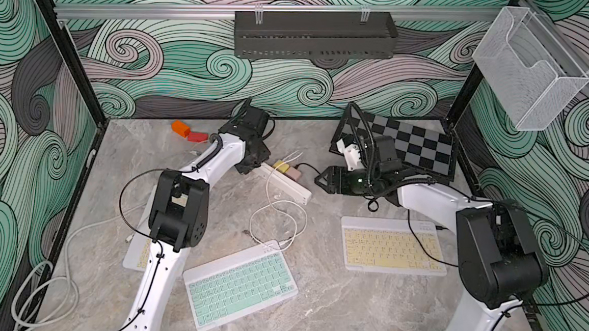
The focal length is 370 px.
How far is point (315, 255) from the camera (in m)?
0.928
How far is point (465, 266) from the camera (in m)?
0.529
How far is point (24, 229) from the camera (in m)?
0.888
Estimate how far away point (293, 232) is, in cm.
94.3
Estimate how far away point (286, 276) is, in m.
0.899
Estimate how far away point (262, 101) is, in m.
1.211
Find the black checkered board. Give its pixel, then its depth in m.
(427, 148), 1.109 m
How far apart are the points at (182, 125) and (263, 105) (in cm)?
27.4
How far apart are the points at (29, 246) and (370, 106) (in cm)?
106.6
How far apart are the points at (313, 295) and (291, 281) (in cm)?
6.0
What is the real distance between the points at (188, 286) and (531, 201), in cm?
87.5
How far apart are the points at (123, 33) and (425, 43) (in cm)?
86.2
